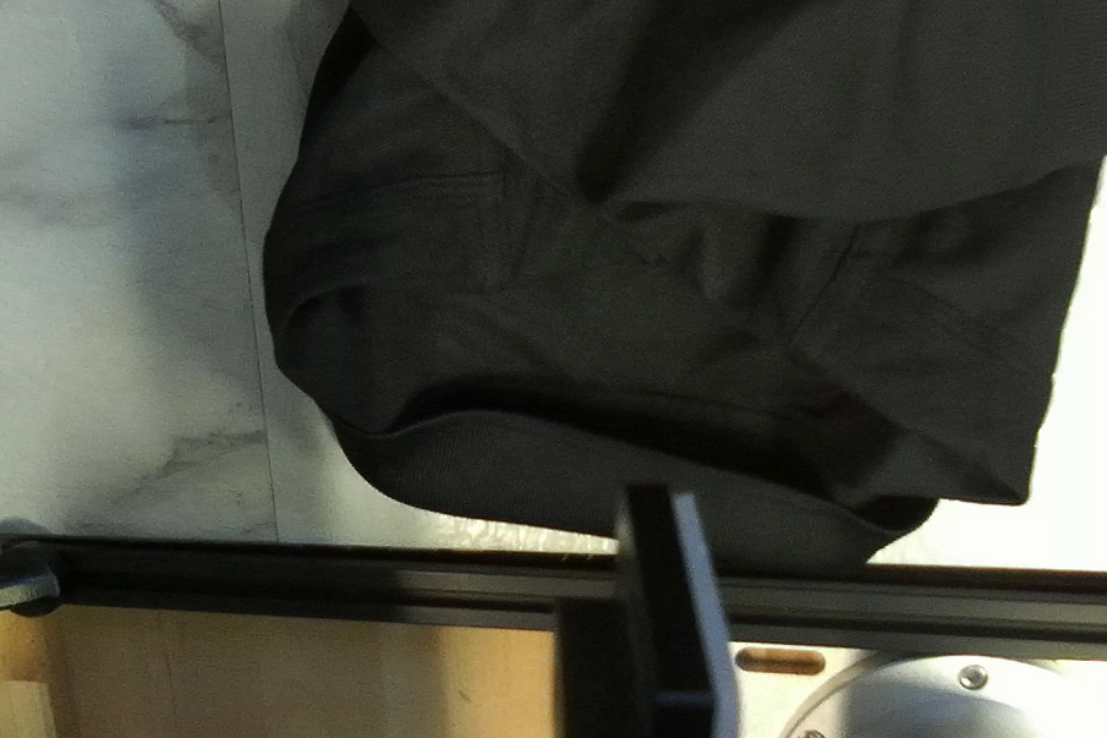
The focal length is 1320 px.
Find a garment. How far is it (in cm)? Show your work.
Position in the image: (734, 89)
Edge pixels: (277, 211), (1088, 211)
Apparent size = 1088 - 277 = 811 px
Physical size ≈ 21.4 cm
Distance = focal length × physical size / apparent size = 1320 × 21.4 / 811 = 34.8 cm
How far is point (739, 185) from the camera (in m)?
0.34
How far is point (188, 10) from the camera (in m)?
0.40
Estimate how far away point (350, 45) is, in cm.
35.3
